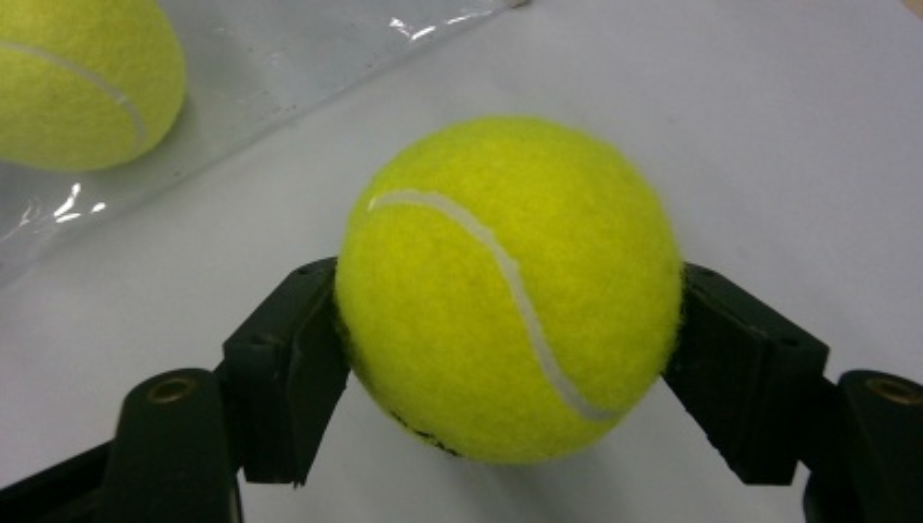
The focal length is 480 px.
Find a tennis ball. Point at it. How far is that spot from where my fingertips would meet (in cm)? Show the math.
Where the fingertips would meet: pixel (498, 288), depth ≈ 11.2 cm
Tennis ball: pixel (508, 288), depth ≈ 6.6 cm
Ahead = object depth - fingertip depth = 6.6 - 11.2 = -4.6 cm
Right of the fingertips ≈ -0.2 cm
Down from the fingertips ≈ -0.3 cm
Straight-line distance = √(ahead² + right² + down²) = √((-4.6)² + (-0.2)² + (-0.3)²) = 4.6 cm
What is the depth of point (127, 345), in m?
0.15
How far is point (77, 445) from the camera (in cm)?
14.2
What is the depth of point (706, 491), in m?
0.14
